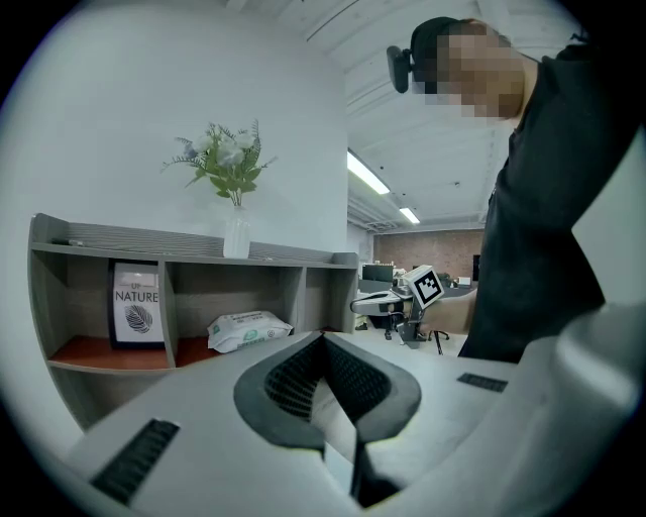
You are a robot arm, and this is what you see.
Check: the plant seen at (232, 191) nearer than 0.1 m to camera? no
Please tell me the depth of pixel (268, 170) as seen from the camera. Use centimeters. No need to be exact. 45
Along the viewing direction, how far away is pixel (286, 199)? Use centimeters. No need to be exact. 50
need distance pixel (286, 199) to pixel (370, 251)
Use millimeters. 4985
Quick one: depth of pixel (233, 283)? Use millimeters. 389
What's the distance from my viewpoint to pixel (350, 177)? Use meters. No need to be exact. 2.58
